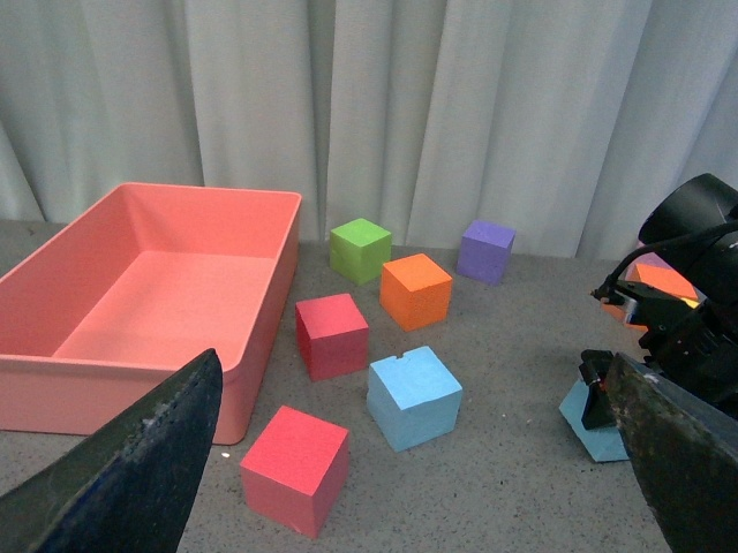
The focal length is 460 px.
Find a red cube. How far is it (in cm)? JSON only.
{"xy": [295, 463], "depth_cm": 32.5}
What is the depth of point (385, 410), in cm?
40.1
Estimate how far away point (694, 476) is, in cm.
7.6
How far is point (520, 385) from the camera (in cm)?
48.4
